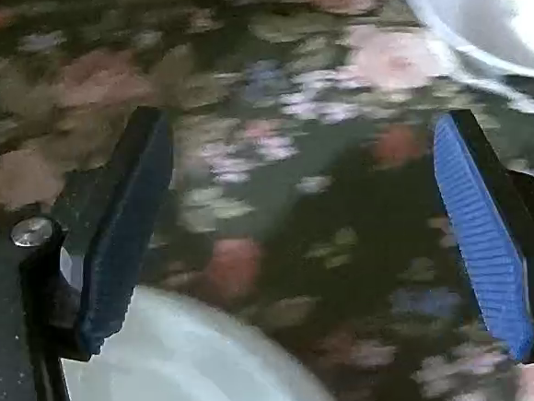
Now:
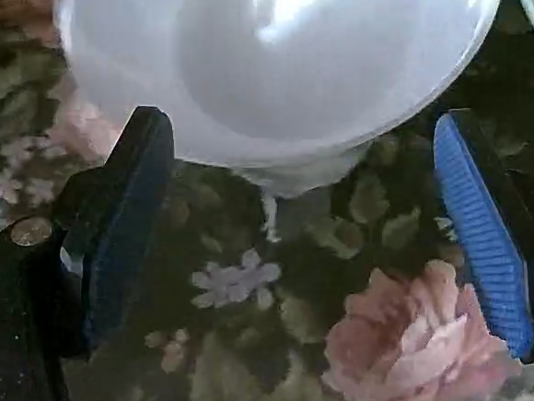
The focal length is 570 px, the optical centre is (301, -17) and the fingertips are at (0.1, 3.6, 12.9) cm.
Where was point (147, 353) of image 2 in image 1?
[429, 233]
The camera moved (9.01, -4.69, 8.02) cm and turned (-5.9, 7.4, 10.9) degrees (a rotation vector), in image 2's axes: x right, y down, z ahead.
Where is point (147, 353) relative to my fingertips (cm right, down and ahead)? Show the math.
In image 1: (429, 233)
Lens distortion: too large to triangulate
Depth ≈ 14.9 cm
Right of the camera ≈ -4.9 cm
Down from the camera ≈ 11.8 cm
From the fingertips = (right, down, depth) − fingertips = (-4.9, 11.8, 14.9) − (0.1, 3.6, 12.9) = (-5.0, 8.2, 2.0) cm
Between the fingers? no
